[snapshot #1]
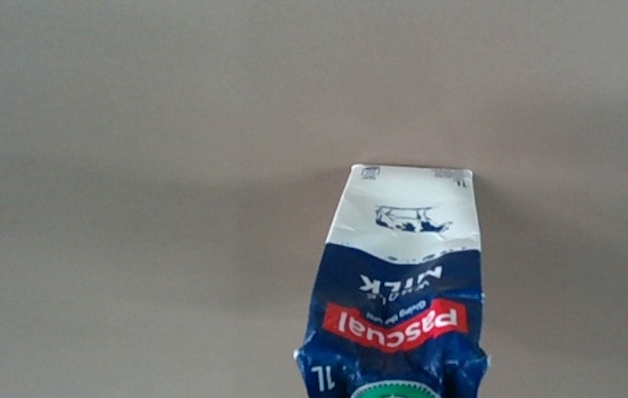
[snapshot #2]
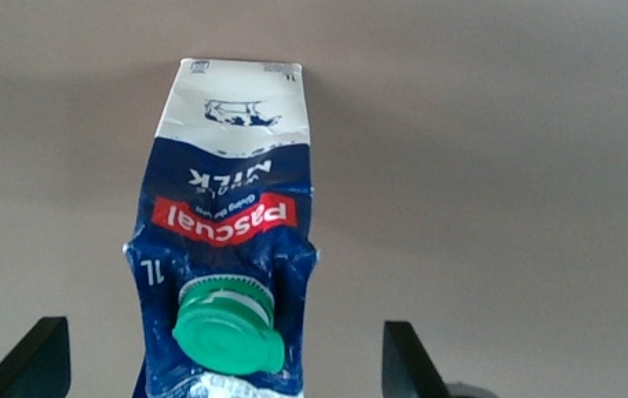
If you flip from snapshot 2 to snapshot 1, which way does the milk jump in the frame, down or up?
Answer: down
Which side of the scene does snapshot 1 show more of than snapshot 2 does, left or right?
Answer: left
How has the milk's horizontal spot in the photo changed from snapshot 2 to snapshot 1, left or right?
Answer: right
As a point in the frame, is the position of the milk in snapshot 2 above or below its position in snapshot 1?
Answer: above
